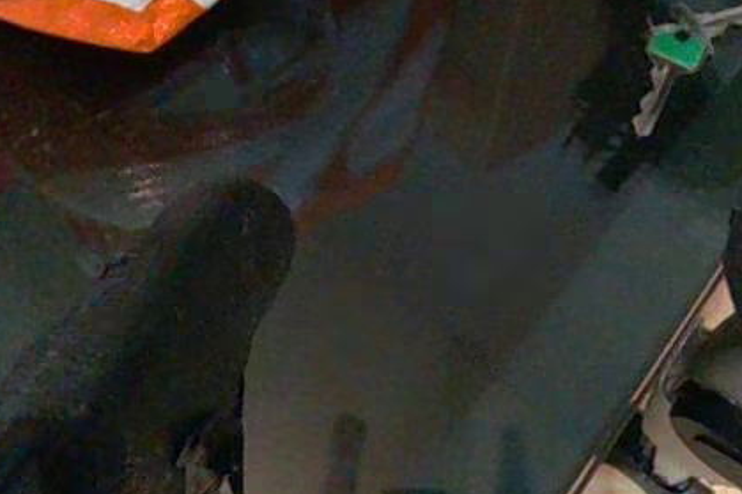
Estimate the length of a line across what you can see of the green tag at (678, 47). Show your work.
True size ≈ 2.1 cm
Endpoints: (652, 35), (704, 59)
Size in pixels = √((704 - 652)² + (59 - 35)²) = 57 px
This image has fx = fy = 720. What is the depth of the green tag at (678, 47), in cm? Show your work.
Depth = focal length · true size / size in pixels = 720 · 2.1 / 57 = 26.5 cm
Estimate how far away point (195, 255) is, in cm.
7.5
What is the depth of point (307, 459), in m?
0.21
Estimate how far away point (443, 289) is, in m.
0.23
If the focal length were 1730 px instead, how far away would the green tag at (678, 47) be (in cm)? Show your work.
Depth = focal length · true size / size in pixels = 1730 · 2.1 / 57 = 63.7 cm
